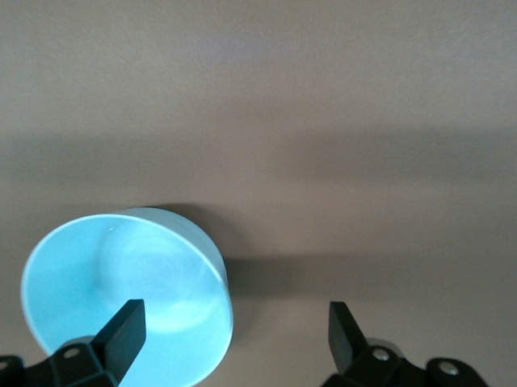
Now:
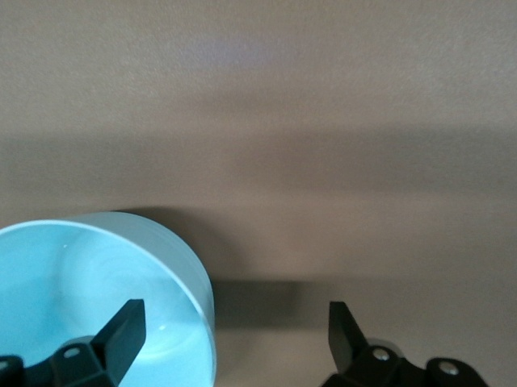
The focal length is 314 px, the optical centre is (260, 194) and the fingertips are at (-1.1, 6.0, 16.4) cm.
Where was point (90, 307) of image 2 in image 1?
[123, 286]
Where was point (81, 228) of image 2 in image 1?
[119, 219]
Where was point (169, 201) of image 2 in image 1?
[190, 198]
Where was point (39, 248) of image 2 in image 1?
[82, 239]
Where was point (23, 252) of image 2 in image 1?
[69, 243]
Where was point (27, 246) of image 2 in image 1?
[72, 238]
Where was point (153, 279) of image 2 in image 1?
[178, 262]
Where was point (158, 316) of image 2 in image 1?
[181, 293]
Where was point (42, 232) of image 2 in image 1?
[85, 226]
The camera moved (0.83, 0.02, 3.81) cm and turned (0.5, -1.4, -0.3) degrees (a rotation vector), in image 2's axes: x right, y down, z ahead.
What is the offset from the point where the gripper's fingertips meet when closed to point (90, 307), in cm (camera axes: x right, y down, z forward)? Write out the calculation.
Match in image 1: (123, 286)
Lens distortion: small
With the camera's turn undone = (123, 286) rotated by (-0.5, 1.4, 0.3) degrees = (131, 287)
Parallax in x = 131 − 90 = 41 px
Pixels from centre = 131 − 260 = -129 px
Depth = (focal length × move right − pixels from centre × move ahead) ÷ parallax = (314 × 0.83 − (-129) × 3.81) ÷ 41 = (260.62 − (-491.49)) ÷ 41 = 752.11 ÷ 41 = 18.3 cm
Right of the camera ≈ -10.1 cm
Down from the camera ≈ 6.7 cm
From the fingertips = (right, down, depth) − fingertips = (-10.1, 6.7, 18.3) − (-1.1, 6.0, 16.4) = (-9.0, 0.7, 1.9) cm
Between the fingers? no
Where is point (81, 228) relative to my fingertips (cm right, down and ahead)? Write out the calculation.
Match in image 1: (119, 219)
Lens distortion: small
With the camera's turn undone = (119, 219) rotated by (-0.5, 1.4, 0.3) degrees = (128, 221)
Parallax in x = 128 − 81 = 47 px
Pixels from centre = 128 − 260 = -132 px
Depth = (focal length × move right − pixels from centre × move ahead) ÷ parallax = (314 × 0.83 − (-132) × 3.81) ÷ 47 = (260.62 − (-502.92)) ÷ 47 = 763.54 ÷ 47 = 16.2 cm
Right of the camera = (x − centre x) × depth ÷ focal length = (81 − 260) × 16.2 ÷ 314 = -9.2 cm
Down from the camera = (y − centre y) × depth ÷ focal length = (228 − 194) × 16.2 ÷ 314 = 1.8 cm
From the fingertips = (right, down, depth) − fingertips = (-9.2, 1.8, 16.2) − (-1.1, 6.0, 16.4) = (-8.1, -4.2, -0.2) cm
Between the fingers? no
